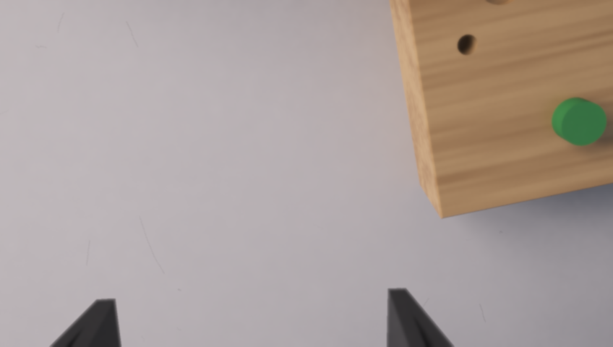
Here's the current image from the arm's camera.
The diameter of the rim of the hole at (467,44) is 0.006 m.
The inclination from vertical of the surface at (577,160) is 90°.
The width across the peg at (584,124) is 0.013 m.
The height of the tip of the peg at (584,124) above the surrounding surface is 0.007 m.
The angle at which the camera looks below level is 72°.
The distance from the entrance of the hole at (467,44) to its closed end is 0.010 m.
